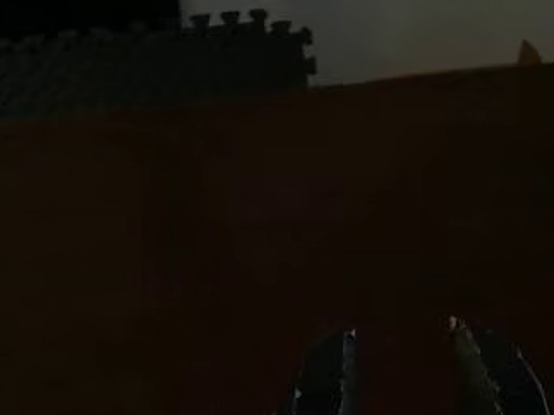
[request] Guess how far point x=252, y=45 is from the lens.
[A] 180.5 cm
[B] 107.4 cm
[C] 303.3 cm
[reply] B
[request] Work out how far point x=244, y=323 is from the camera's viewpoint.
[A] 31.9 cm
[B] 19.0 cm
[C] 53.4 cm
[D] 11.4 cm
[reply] A
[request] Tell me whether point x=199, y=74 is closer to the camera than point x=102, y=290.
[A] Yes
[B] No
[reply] B
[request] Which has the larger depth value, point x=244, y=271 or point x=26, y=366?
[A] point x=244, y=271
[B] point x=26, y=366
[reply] A
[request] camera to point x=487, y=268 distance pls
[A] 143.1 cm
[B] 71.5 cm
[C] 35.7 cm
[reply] C
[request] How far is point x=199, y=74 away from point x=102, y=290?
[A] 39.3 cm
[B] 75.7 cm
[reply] B
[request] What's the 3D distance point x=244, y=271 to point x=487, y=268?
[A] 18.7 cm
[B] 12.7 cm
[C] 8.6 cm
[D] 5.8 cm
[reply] B
